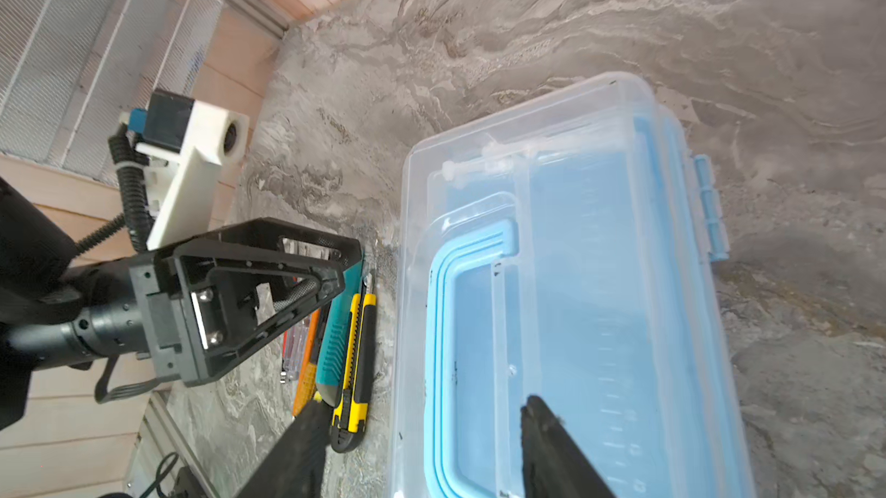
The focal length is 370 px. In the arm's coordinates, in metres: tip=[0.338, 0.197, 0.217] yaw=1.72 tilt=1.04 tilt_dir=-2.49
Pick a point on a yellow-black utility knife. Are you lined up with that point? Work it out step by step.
Yellow-black utility knife: pixel (355, 361)
Where the gripper would land, going straight down: (606, 388)
Error right in the picture ≈ -0.231 m
Error up in the picture ≈ 0.020 m
Picture right, in the arm's axes = (cos(yaw), sin(yaw)) = (cos(1.72), sin(1.72)) = (-0.149, 0.989)
Picture up, in the arm's axes = (-sin(yaw), cos(yaw)) = (-0.989, -0.149)
Move = error right × picture right + error up × picture up = -0.231 × (-0.149, 0.989) + 0.020 × (-0.989, -0.149) = (0.015, -0.231) m
Goal = tip + move = (0.338, 0.197) + (0.015, -0.231) = (0.353, -0.034) m
Length of the move = √(0.015² + (-0.231)²) = 0.231 m
Lined up (within 0.02 m)? 0.231 ≥ 0.02, so no
